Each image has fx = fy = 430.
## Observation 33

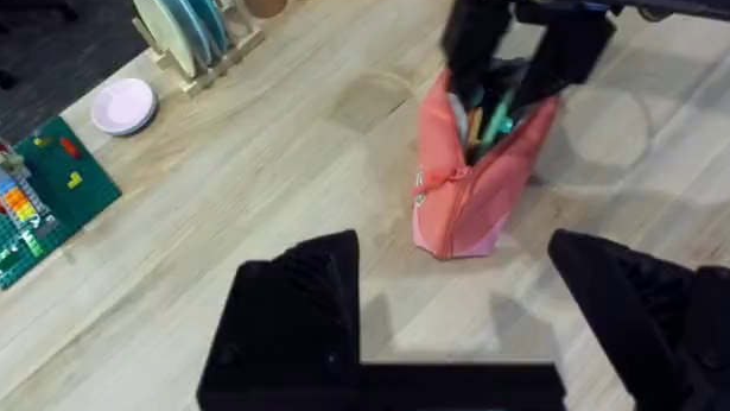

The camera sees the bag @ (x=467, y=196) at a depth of 361 mm.
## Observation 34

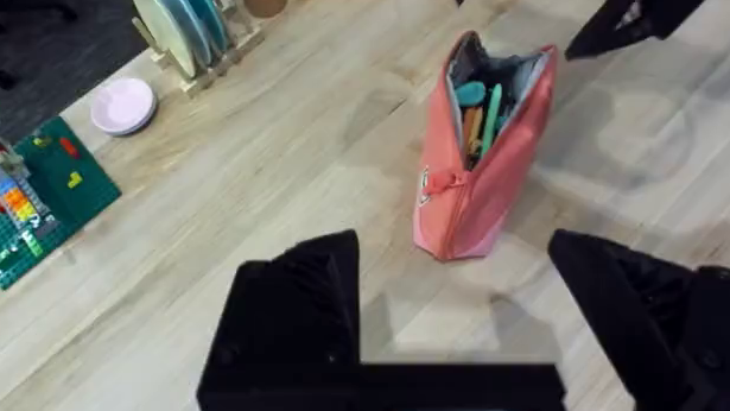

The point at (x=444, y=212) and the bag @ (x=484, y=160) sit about 55 mm from each other.
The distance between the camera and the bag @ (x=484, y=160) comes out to 370 mm.
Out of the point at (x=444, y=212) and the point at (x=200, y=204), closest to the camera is the point at (x=444, y=212).
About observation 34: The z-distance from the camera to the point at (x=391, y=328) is 414 mm.
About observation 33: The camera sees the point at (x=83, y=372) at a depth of 425 mm.
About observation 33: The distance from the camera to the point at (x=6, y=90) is 1728 mm.
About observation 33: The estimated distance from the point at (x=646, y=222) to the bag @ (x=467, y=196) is 205 mm.
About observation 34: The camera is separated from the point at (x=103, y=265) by 468 mm.
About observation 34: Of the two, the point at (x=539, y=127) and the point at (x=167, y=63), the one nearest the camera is the point at (x=539, y=127).
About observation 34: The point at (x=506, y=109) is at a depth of 455 mm.
